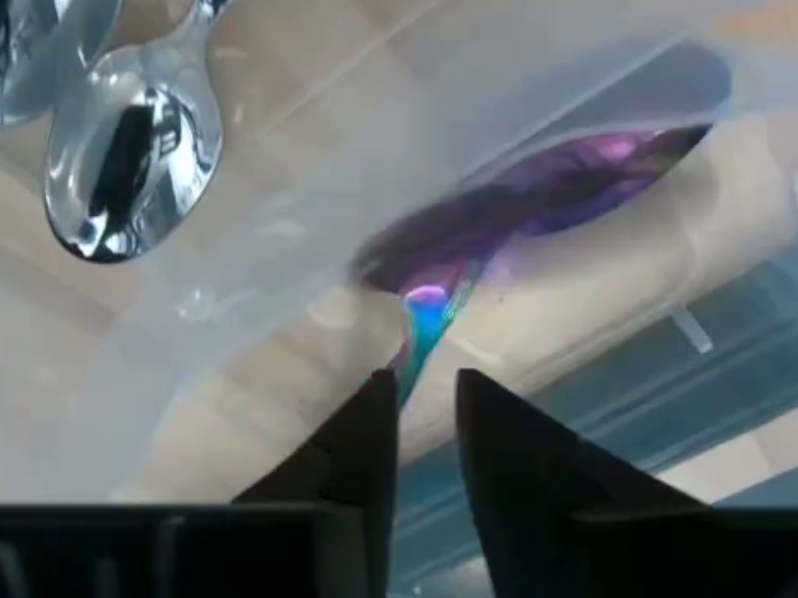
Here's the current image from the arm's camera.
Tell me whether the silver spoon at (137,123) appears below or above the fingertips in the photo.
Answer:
above
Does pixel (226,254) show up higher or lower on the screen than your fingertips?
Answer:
higher
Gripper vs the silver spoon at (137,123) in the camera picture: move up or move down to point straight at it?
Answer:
up
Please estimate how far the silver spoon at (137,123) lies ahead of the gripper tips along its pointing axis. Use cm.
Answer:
2.6
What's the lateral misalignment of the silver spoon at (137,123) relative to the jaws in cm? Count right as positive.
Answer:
-6.2
